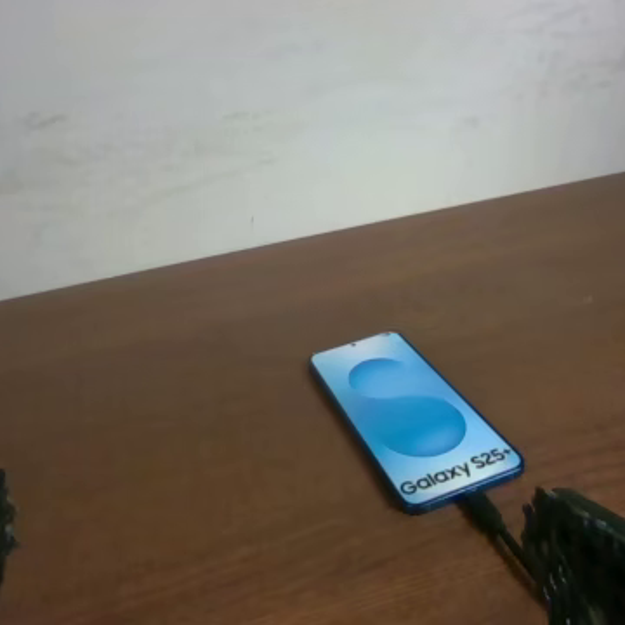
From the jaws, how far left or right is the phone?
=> right by 3.7 inches
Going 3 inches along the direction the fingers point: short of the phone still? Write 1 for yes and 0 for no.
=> 1
